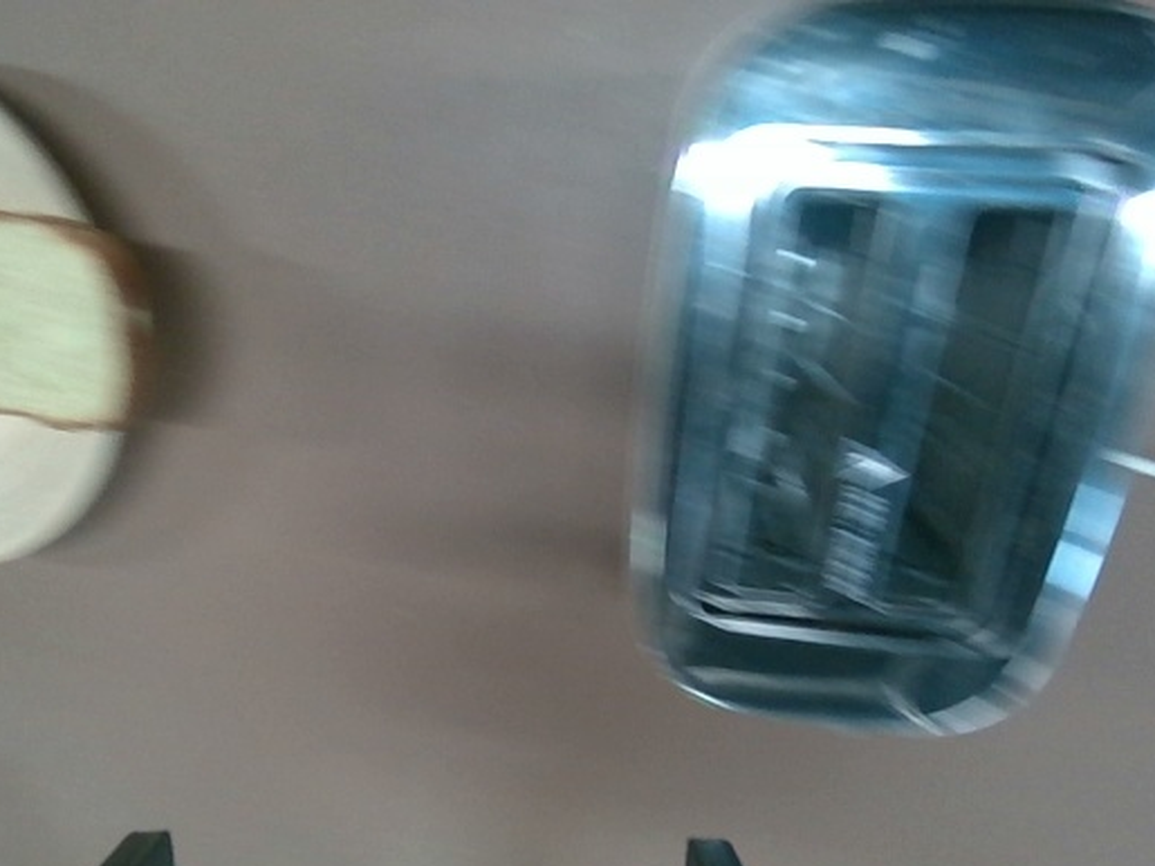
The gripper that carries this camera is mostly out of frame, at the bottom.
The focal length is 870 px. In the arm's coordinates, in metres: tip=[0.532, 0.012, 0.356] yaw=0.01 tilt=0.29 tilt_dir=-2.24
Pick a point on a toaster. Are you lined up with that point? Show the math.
Toaster: pixel (893, 362)
Going straight down, the gripper lands at: (586, 436)
Offset right in the image ≈ 0.114 m
Offset up in the image ≈ 0.070 m
Image right, in the arm's axes = (cos(yaw), sin(yaw)) = (cos(0.01), sin(0.01)) = (1.000, 0.010)
Image up, in the arm's axes = (-sin(yaw), cos(yaw)) = (-0.010, 1.000)
Move = offset right * image right + offset up * image up = 0.114 * (1.000, 0.010) + 0.070 * (-0.010, 1.000) = (0.113, 0.071) m
Goal = tip + move = (0.532, 0.012) + (0.113, 0.071) = (0.645, 0.083) m
Length of the move = sqrt(0.113^2 + 0.071^2) = 0.133 m
Lined up (within 0.02 m)? 0.133 >= 0.02, so no
